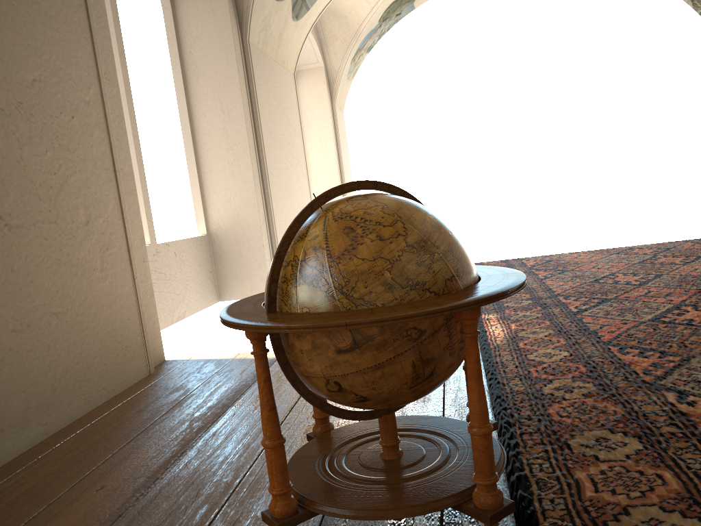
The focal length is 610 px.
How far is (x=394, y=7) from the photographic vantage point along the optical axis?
1712 cm

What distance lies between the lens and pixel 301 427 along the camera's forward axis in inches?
152

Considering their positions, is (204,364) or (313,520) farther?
(204,364)

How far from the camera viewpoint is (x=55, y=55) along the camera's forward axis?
4.84 meters

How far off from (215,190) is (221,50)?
219cm

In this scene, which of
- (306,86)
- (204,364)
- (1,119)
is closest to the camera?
(1,119)

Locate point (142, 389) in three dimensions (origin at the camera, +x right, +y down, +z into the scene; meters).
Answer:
(-1.80, 0.98, 5.23)

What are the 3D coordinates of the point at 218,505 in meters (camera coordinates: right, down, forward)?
(-0.64, 1.11, 2.93)

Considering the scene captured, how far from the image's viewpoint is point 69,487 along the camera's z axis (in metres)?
3.37

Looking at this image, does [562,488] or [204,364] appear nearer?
[562,488]

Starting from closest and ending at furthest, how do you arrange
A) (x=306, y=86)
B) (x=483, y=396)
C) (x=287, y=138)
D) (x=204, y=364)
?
(x=483, y=396)
(x=204, y=364)
(x=287, y=138)
(x=306, y=86)

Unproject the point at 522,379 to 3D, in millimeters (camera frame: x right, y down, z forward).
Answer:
(1169, 705, 4120)

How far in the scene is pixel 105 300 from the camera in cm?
515

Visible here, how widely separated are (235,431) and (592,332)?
3.05 metres

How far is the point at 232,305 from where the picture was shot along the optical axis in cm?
262

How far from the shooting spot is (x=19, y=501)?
129 inches

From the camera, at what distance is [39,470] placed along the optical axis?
12.0ft

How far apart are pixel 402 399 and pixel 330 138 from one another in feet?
51.3

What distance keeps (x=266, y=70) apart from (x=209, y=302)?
4.31 metres

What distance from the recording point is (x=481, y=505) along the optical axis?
2189 millimetres

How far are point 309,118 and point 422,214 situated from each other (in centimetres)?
1566

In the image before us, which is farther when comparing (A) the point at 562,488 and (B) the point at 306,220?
(A) the point at 562,488

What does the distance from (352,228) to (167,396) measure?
128 inches
